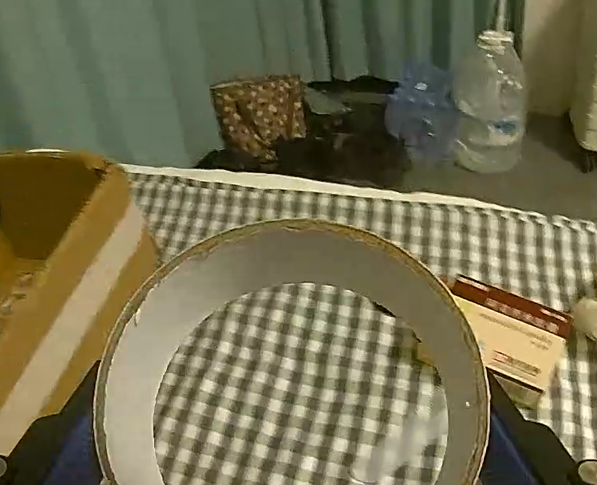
> Is the big round tape roll seen at [294, 412] located more distant from the camera compared to point [30, 98]? True or false?
False
> Of the two, point [362, 84] and point [545, 14], which is closest to the camera?
Point [545, 14]
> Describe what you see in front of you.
I see a large pale ring held up close over a checked cloth, with boxes on either side and plastic bottles and a curtain in the background.
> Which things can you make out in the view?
I can make out a big pale ring, a brown cardboard box, a small cream and dark red box, a checked cloth, a patterned pouch, clear plastic bottles and a green curtain.
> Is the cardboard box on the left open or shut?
The cardboard box on the left is open at the top.
